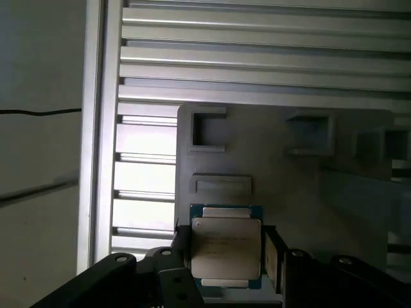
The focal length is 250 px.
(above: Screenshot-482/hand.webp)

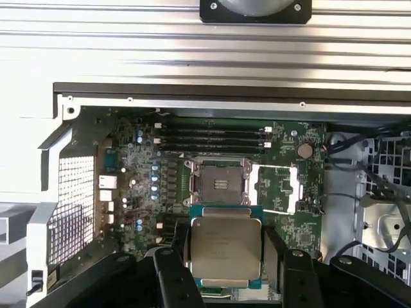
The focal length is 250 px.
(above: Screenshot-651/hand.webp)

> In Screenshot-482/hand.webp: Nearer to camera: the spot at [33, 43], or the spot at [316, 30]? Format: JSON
{"answer": "spot at [316, 30]"}
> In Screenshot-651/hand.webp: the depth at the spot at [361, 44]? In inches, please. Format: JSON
{"answer_in": 7.5}
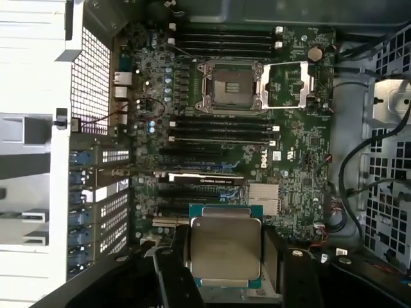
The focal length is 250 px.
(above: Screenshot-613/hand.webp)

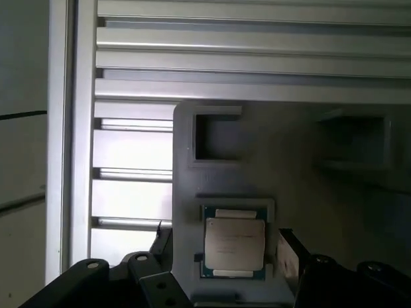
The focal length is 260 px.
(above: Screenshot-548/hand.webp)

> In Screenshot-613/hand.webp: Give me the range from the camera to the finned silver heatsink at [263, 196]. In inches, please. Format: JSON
{"answer_in": 14.2}
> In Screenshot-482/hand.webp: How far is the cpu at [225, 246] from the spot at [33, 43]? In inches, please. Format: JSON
{"answer_in": 53.2}
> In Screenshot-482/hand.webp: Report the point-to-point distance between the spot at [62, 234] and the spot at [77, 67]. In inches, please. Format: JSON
{"answer_in": 29.5}
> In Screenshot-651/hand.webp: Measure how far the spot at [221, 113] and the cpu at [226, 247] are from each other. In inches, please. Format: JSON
{"answer_in": 7.6}
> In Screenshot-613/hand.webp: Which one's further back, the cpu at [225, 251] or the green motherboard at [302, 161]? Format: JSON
{"answer": "green motherboard"}
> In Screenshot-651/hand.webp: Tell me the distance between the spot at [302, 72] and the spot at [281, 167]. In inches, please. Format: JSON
{"answer_in": 7.0}
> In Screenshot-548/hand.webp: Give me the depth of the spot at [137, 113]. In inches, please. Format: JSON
{"answer_in": 8.1}
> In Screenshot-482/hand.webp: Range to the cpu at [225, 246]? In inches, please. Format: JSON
{"answer_in": 6.0}
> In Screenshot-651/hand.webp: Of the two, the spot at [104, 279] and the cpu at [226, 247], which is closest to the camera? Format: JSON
{"answer": "spot at [104, 279]"}
